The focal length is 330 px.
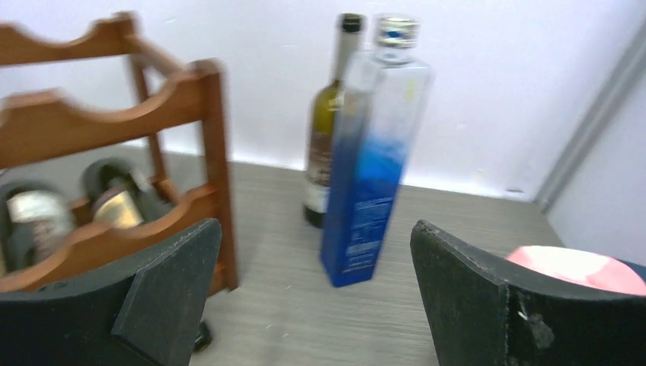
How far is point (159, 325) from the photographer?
9.6cm

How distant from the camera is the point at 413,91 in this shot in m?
0.282

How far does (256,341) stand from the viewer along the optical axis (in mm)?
353

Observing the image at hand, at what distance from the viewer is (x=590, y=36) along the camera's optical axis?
482 mm

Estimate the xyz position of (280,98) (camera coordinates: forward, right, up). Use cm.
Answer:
(58.8, -6.9, 15.7)

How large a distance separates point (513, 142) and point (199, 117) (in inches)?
21.59

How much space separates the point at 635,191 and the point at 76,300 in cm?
62.7

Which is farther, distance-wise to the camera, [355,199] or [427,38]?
[427,38]

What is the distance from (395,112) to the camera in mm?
290

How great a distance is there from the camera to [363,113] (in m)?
0.296

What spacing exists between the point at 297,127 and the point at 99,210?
34.5cm

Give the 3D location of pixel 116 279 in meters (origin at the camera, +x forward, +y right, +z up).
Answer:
(0.080, -0.050, -0.023)

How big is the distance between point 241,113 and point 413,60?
0.404 m

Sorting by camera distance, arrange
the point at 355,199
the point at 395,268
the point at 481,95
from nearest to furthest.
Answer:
1. the point at 355,199
2. the point at 395,268
3. the point at 481,95

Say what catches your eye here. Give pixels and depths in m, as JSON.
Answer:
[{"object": "standing green wine bottle", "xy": [327, 129], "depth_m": 0.411}, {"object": "blue bottle", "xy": [374, 160], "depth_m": 0.315}]

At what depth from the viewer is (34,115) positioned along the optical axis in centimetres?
19.4

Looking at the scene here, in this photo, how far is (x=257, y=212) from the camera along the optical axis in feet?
1.712

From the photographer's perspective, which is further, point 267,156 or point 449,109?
point 267,156
